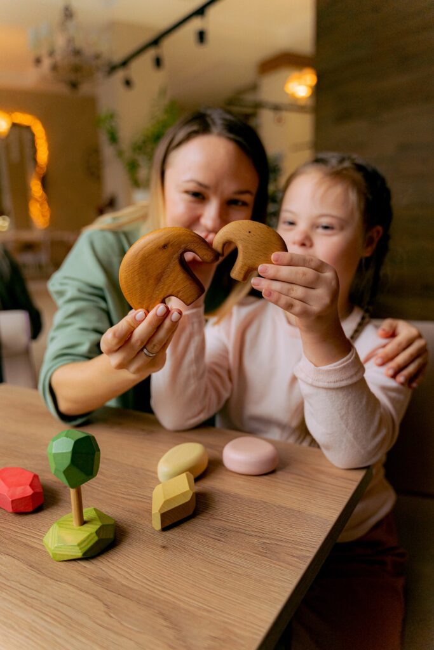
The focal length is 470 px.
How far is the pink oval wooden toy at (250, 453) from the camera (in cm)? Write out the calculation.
Edges: (222, 456), (278, 456)
True span ~ 7.1 cm
Span in the image = 278 - 222 = 56 px
Distance = focal length * true span / span in the image = 470 * 7.1 / 56 = 59.6 cm
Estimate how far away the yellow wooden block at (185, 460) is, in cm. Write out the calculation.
Edges: (157, 463), (208, 463)
True span ~ 6.3 cm
Span in the image = 208 - 157 = 51 px
Distance = focal length * true span / span in the image = 470 * 6.3 / 51 = 58.1 cm
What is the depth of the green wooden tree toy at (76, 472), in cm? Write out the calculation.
Edges: (81, 431), (76, 560)
True span ~ 12.1 cm
Span in the image = sqrt((81 - 76)**2 + (560 - 431)**2) = 129 px
Distance = focal length * true span / span in the image = 470 * 12.1 / 129 = 44.1 cm
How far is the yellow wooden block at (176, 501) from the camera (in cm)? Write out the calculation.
Edges: (189, 473), (155, 530)
True span ~ 7.0 cm
Span in the image = sqrt((189 - 155)**2 + (530 - 473)**2) = 66 px
Distance = focal length * true span / span in the image = 470 * 7.0 / 66 = 49.8 cm
